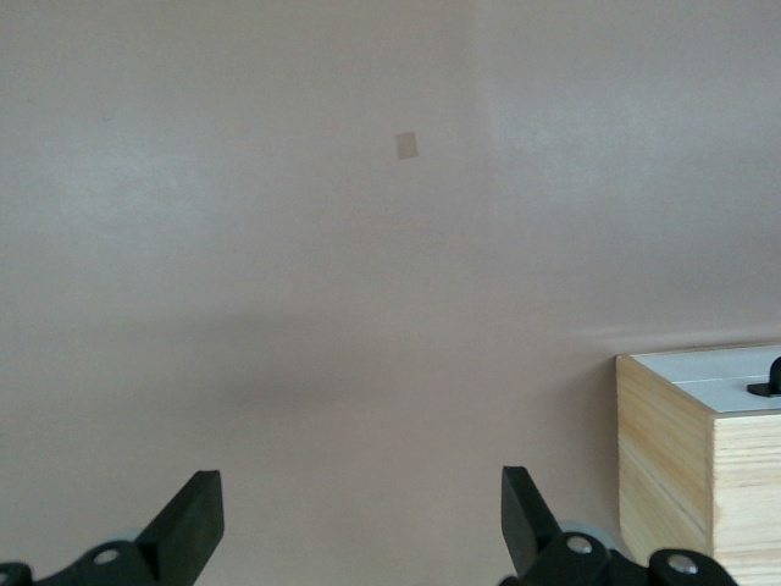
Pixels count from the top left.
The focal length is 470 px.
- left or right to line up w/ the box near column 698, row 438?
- right
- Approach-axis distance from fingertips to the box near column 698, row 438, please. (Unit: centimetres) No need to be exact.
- 25 cm
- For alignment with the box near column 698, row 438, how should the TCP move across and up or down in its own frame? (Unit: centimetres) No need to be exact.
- right 29 cm; down 9 cm
